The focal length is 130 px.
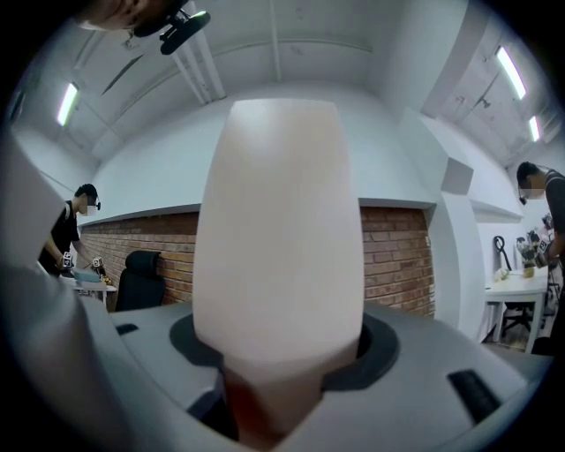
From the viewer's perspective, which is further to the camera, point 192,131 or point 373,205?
point 192,131

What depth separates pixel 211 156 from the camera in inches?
29.26

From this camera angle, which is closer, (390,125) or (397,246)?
(397,246)

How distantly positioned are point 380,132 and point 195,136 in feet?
4.700

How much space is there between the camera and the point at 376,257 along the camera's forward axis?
0.617 m

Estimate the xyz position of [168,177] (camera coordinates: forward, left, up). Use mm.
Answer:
(738, 829, 351)

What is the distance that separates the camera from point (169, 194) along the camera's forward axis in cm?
68.8

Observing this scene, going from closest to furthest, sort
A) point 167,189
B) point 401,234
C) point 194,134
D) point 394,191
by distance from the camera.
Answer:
point 394,191 < point 401,234 < point 167,189 < point 194,134

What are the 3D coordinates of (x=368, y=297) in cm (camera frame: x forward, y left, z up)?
(56.3, -42.4, -35.5)

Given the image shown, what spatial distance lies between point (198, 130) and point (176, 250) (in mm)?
997

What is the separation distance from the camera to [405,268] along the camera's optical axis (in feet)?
1.905

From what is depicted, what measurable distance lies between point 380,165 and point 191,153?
126.3 centimetres

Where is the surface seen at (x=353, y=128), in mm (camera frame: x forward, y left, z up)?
(733, -474, 679)

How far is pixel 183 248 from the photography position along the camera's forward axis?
0.708m

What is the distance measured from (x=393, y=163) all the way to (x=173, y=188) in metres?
1.387

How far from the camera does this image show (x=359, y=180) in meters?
0.606

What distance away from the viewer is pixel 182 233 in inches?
29.03

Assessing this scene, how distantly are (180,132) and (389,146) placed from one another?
5.717ft

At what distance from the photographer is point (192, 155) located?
77.3 cm

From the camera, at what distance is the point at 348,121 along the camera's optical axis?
759mm

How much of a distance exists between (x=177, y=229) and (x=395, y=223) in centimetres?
137.5

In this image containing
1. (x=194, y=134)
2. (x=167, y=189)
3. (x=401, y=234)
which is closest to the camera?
(x=401, y=234)

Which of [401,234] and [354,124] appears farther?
[354,124]
